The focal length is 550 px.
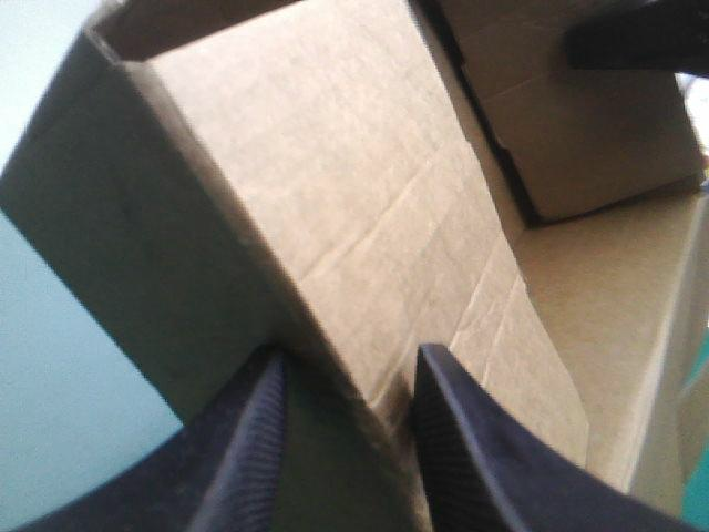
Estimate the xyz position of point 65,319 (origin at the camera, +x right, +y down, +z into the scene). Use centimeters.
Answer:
(-22.9, 6.6, 44.6)

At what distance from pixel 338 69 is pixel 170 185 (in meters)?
0.06

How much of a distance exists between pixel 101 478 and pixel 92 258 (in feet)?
1.01

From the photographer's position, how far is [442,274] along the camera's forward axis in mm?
158

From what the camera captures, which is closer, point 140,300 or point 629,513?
point 629,513

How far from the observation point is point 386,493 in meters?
0.12

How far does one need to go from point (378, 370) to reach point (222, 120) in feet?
0.20

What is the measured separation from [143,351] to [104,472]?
28.8cm

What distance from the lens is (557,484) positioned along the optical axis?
0.224ft

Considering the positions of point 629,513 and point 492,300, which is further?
point 492,300

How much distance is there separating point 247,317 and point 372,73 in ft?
0.27

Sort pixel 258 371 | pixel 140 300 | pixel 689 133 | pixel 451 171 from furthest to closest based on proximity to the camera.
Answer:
pixel 689 133 > pixel 451 171 > pixel 140 300 > pixel 258 371

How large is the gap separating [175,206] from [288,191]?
0.074 ft

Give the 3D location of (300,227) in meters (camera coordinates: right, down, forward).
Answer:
(-0.010, -0.002, 0.113)

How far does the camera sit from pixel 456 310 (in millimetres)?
159

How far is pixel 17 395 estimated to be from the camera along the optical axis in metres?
0.40

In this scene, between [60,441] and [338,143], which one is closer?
[338,143]

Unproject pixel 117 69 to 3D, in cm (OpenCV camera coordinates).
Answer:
(-4.0, -2.9, 9.5)

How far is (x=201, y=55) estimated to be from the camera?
0.343 ft

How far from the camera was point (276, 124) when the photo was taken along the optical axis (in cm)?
11.6

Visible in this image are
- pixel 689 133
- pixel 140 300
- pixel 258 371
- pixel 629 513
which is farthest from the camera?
pixel 689 133

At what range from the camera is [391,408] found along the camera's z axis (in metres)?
0.12

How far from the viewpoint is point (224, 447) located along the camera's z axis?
0.252 ft
